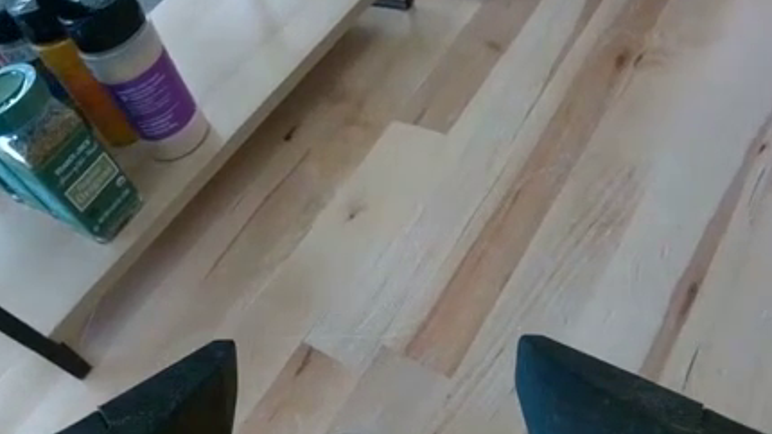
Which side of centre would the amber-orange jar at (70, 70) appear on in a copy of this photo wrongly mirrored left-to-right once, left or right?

right

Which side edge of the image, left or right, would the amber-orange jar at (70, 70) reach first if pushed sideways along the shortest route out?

left

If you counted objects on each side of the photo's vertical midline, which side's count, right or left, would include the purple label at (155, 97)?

left

